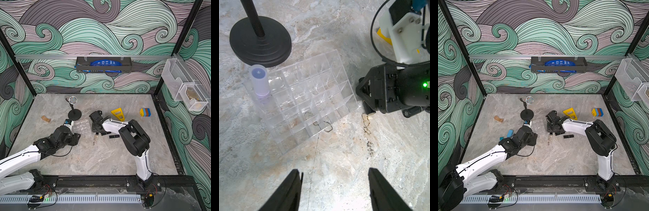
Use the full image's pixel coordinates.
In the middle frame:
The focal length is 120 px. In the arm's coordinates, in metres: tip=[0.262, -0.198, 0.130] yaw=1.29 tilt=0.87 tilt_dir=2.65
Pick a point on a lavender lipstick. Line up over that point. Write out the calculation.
Lavender lipstick: at (259, 82)
Spot straight below the gripper: (317, 164)
Error right in the picture ~ -0.078 m
Error up in the picture ~ 0.084 m
Picture right, in the arm's axes = (cos(yaw), sin(yaw)) = (cos(1.29), sin(1.29)) = (0.277, 0.961)
Picture up, in the arm's axes = (-sin(yaw), cos(yaw)) = (-0.961, 0.277)
Move = error right * picture right + error up * picture up = -0.078 * (0.277, 0.961) + 0.084 * (-0.961, 0.277) = (-0.102, -0.052) m
New position = tip + move = (0.262, -0.198) + (-0.102, -0.052) = (0.160, -0.250) m
Length of the move = sqrt((-0.102)**2 + (-0.052)**2) = 0.114 m
Lined up before the move (within 0.02 m)? 0.114 >= 0.02, so no
